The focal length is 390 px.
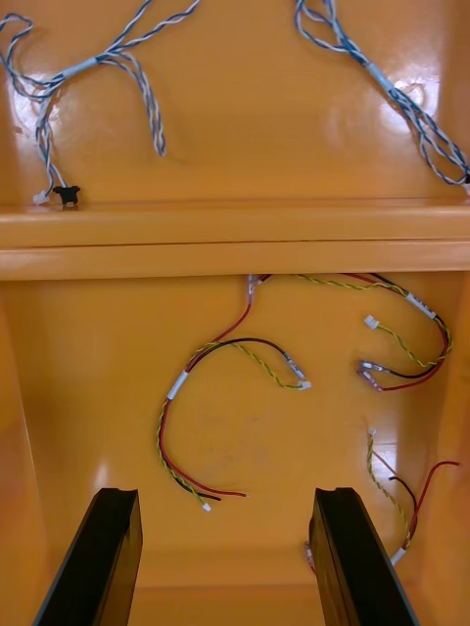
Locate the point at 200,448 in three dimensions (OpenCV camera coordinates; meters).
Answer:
(-0.019, 0.098, 0.280)

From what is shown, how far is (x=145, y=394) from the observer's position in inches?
10.52

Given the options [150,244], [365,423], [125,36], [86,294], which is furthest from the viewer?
[365,423]

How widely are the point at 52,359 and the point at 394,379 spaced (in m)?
0.234

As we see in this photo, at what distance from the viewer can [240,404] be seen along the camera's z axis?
0.888 ft

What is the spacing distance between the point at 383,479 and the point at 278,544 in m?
0.097

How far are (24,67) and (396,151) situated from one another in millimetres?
217

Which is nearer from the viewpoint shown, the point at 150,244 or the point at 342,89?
the point at 150,244

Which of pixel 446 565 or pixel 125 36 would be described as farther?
pixel 446 565

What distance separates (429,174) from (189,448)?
241mm

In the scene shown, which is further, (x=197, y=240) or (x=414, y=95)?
(x=414, y=95)

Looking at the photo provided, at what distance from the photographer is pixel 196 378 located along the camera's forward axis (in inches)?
10.42

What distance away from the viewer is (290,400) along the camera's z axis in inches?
10.67

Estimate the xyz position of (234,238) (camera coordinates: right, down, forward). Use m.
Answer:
(0.004, -0.035, 0.179)

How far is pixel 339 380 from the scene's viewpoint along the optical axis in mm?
268

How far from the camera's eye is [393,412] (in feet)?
0.903

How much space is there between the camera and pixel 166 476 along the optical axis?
28.6 centimetres

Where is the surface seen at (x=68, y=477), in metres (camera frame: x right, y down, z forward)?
(-0.118, 0.123, 0.285)

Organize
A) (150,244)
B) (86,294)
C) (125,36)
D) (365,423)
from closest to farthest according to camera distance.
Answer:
(150,244), (125,36), (86,294), (365,423)

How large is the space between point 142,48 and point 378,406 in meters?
0.270

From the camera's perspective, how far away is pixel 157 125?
0.222 metres

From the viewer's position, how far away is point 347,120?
0.734 feet

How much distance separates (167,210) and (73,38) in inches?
4.61
